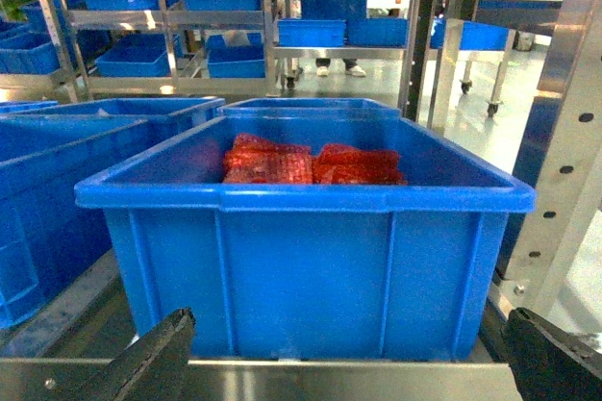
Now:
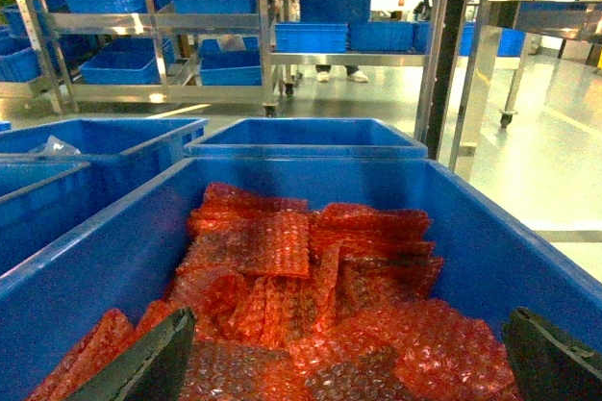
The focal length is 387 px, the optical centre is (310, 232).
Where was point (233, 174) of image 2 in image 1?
[255, 128]
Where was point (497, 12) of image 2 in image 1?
[459, 7]
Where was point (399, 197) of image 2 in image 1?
[379, 145]
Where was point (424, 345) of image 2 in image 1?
hidden
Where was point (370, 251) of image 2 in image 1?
[356, 177]
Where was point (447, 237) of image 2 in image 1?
[409, 165]
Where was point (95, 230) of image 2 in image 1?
[180, 140]
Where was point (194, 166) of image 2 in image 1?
[226, 122]
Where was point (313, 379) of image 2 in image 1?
hidden
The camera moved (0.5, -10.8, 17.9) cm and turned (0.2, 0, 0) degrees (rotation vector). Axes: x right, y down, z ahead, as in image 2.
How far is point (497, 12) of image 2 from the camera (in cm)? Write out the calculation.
Same point in image 1: (459, 7)
Lens distortion: small
Corrected for the turn = (459, 7) rotated by (-0.2, 0, 0) degrees = (459, 9)
Shift in x = 459 - 497 = -38 px
Pixels from centre = 459 - 310 = 149 px
Depth = (focal length · move right - pixels from centre · move ahead) / shift = (387 · 0.5 - 149 · 17.9) / (-38) = (193.5 - 2667.1) / (-38) = -2473.6 / (-38) = 65.1 cm
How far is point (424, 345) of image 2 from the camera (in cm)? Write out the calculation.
Same point in image 1: hidden, so can't triangulate
Depth by eye ≈ 26.2 cm
